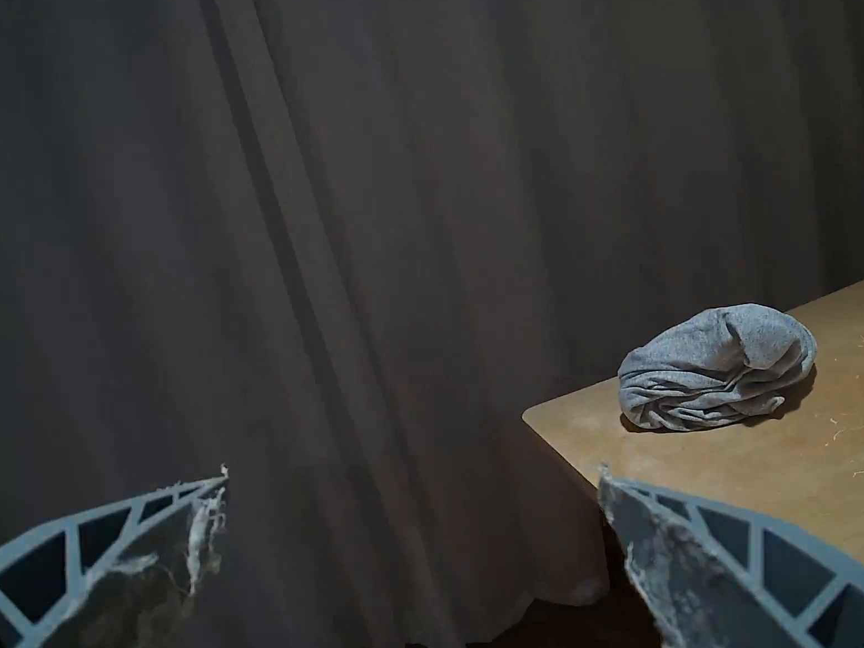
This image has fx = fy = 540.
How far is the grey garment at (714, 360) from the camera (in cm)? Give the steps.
True size ≈ 8.6 cm
Edge pixels: (702, 312), (730, 422)
Size in pixels = sqrt((730 - 702)^2 + (422 - 312)^2) = 114 px
Depth = focal length * true size / size in pixels = 540 * 8.6 / 114 = 40.7 cm
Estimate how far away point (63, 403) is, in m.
0.882
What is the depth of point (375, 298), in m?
0.972
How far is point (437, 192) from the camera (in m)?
0.998
